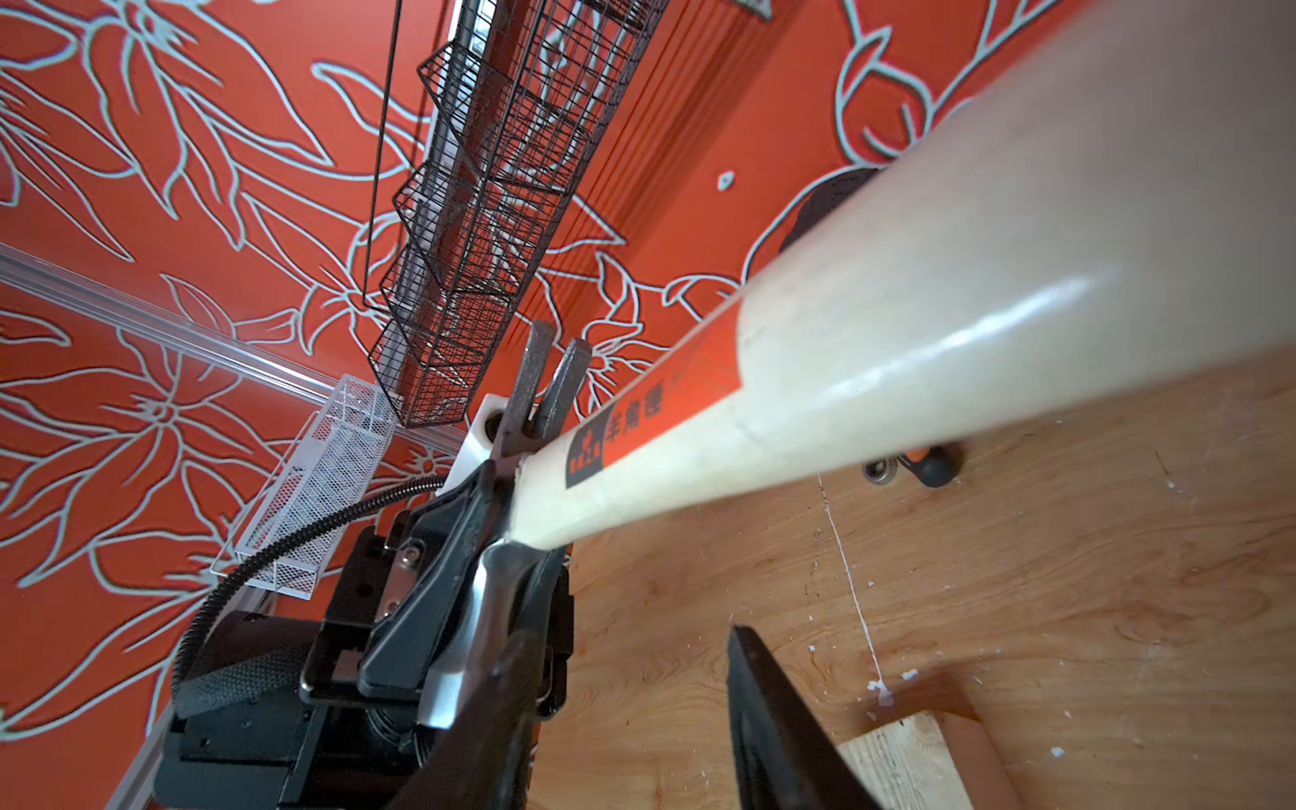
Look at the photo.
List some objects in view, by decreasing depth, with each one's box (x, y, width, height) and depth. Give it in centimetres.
white wire basket: [231, 375, 166, 224]; 58.6 cm
black wire basket: [369, 0, 297, 427]; 37.6 cm
wooden block: [838, 711, 183, 99]; 20.6 cm

